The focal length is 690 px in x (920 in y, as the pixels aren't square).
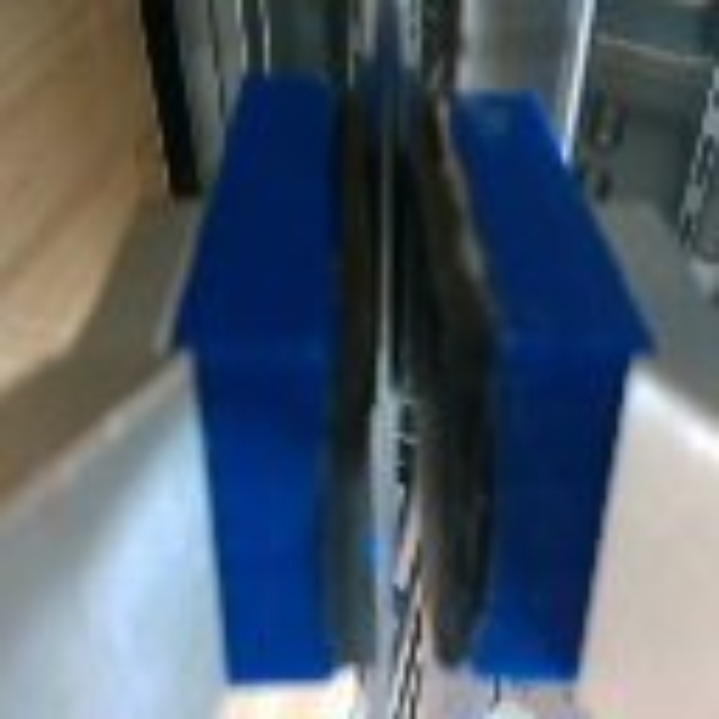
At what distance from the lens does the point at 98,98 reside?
0.616 feet

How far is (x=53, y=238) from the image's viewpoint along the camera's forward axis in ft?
0.597

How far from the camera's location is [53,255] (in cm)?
18.3

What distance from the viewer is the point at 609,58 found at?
0.364 m

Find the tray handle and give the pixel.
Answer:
(396, 424)

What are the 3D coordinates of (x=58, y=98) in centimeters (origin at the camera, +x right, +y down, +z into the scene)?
(-7.5, -4.8, 17.5)

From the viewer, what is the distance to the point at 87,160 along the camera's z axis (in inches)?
7.40

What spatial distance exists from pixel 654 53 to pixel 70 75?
29.5 cm

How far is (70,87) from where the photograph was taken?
0.178 metres

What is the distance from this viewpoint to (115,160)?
0.651ft

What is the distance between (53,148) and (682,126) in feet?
1.010

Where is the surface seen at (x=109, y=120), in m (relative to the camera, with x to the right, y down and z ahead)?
(-0.069, -0.049, 0.194)

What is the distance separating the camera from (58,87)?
0.174 m
